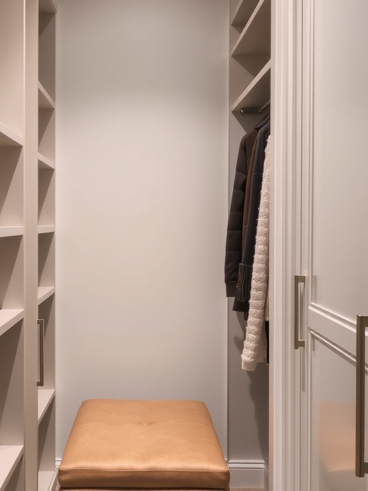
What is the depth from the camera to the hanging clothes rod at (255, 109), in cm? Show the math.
Edge pixels: (240, 114), (270, 105)
Physical size across the line of sight ~ 15.3 cm
Apparent size = sqrt((270 - 240)**2 + (114 - 105)**2) = 31 px
Focal length ~ 620 px
Distance = focal length * physical size / apparent size = 620 * 15.3 / 31 = 306.0 cm
